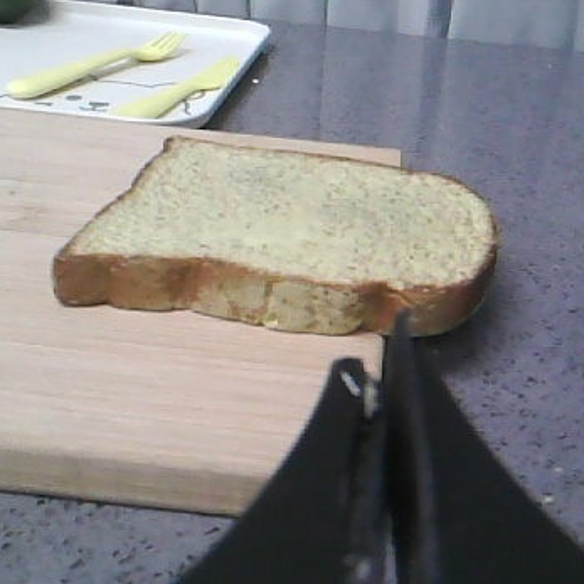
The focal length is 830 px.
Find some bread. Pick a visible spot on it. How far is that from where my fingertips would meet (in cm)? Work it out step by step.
Where the fingertips would meet: at (389, 418), depth ≈ 11.7 cm
Bread: at (278, 239), depth ≈ 28.6 cm
Forward = object depth - fingertip depth = 28.6 - 11.7 = 16.9 cm
Right of the fingertips ≈ -3.4 cm
Down from the fingertips ≈ -1.5 cm
Straight-line distance = √(forward² + right² + down²) = √(16.9² + (-3.4)² + (-1.5)²) = 17.3 cm
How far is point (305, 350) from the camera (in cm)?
25.9
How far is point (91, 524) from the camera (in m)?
0.21
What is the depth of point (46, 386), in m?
0.23
